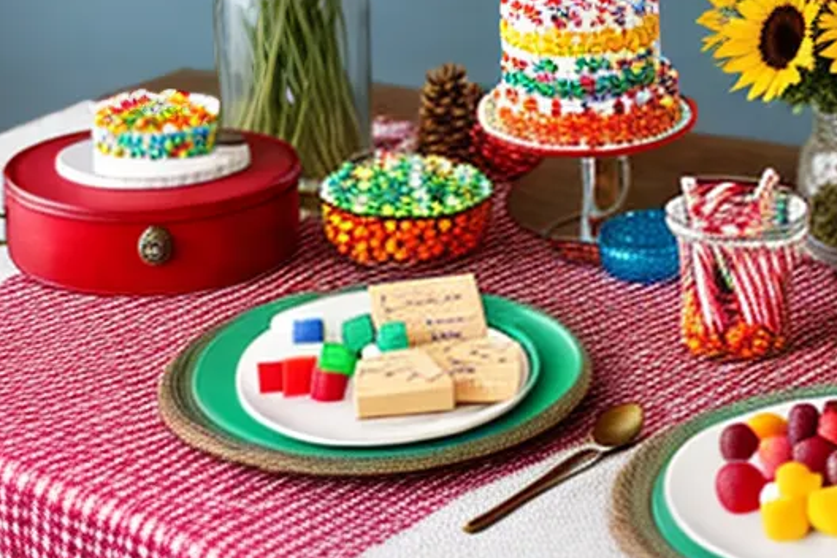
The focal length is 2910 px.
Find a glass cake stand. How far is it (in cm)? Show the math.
Position in the image: (588, 175)
Endpoints: (482, 130), (687, 132)
Apparent span = sqrt((687 - 482)**2 + (132 - 130)**2) = 205 px
Actual span ~ 16.7 cm
Distance from the camera = focal length * actual span / apparent span = 2910 * 16.7 / 205 = 237.1 cm
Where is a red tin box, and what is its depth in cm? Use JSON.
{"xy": [149, 225], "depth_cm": 225.1}
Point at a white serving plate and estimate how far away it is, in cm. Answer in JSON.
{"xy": [825, 546], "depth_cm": 185.3}
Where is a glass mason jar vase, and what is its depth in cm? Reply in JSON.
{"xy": [297, 45], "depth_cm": 244.1}
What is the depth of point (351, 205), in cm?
230.1
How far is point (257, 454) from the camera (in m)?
1.97
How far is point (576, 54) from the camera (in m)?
2.30
